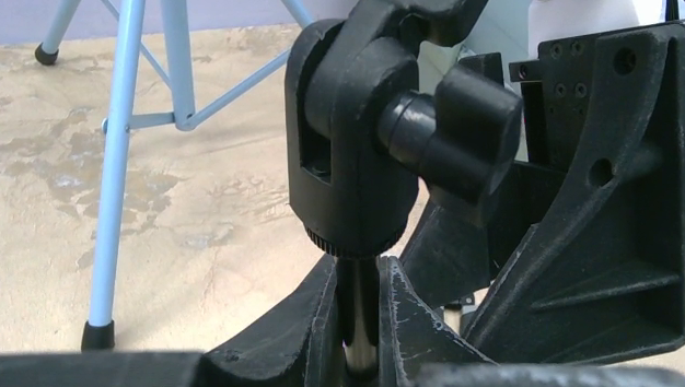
What's the distance from my viewpoint to the point at (616, 291) in millimeters? A rough figure will do.
141
Estimate the distance from the camera to the point at (276, 145). (Unit: millimeters) A rough figure will do.
515
Tell me how far it is between the point at (276, 145) and the point at (500, 247). (Unit: millimeters) A rough figure will do.
360
Distance of the point at (220, 303) from the lens in millimeters? A rough figure will do.
380
How far back from the lens is the point at (500, 247) in millimeters? A rough figure will do.
189
Please tell me the depth of the point at (136, 283) as seen from the camera. (Unit: millimeters) A rough figure will do.
382
is the point at (616, 339) nearer to camera compared to the point at (438, 238)
Yes.
So how far is the point at (616, 339) from the point at (136, 283) in millimeters? A rough figure will do.
343
